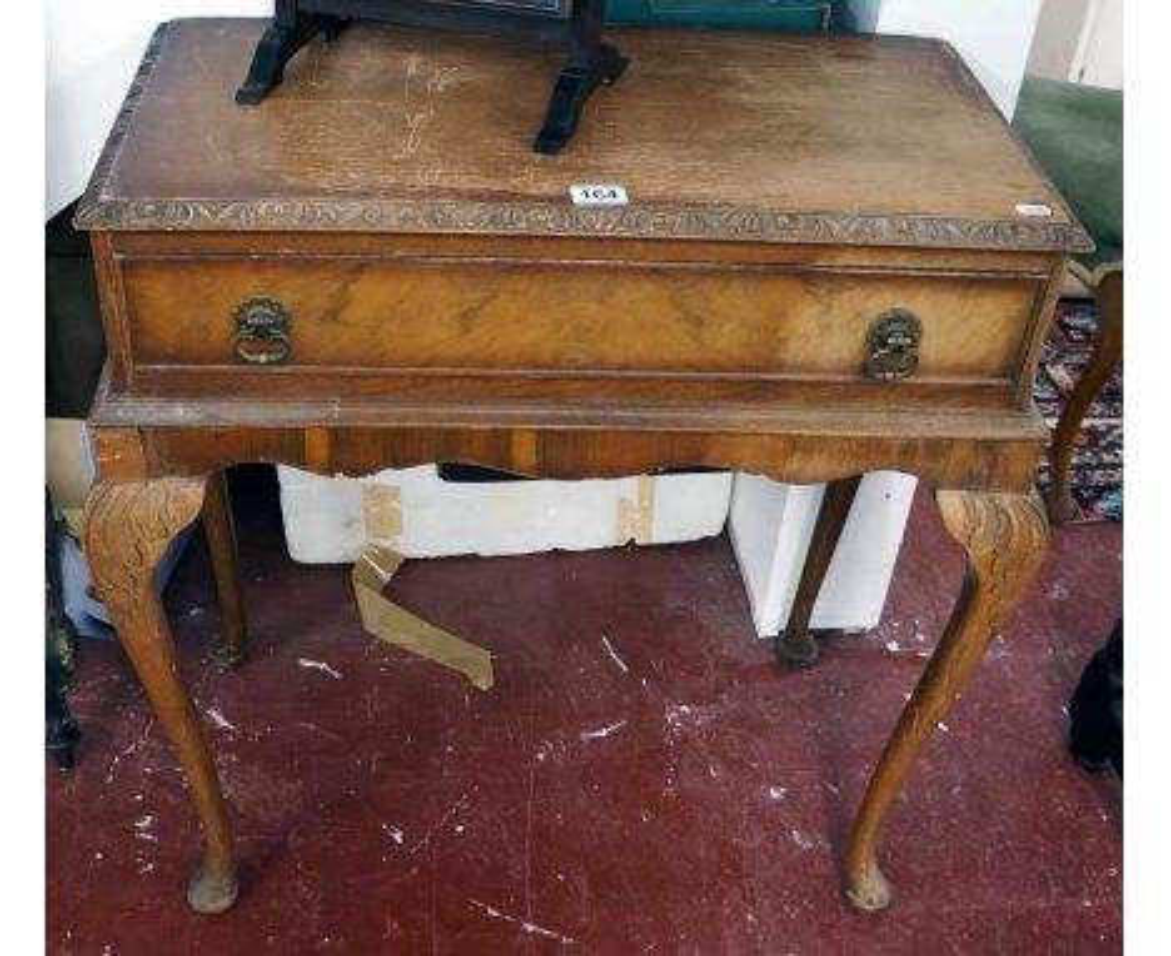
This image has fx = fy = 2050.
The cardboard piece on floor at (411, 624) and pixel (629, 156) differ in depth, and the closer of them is pixel (629, 156).
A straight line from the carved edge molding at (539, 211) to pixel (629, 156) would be 0.4 feet long.
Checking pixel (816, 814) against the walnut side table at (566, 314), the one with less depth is the walnut side table at (566, 314).
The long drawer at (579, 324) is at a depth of 5.1 feet.
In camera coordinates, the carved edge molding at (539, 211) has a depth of 4.9 feet.
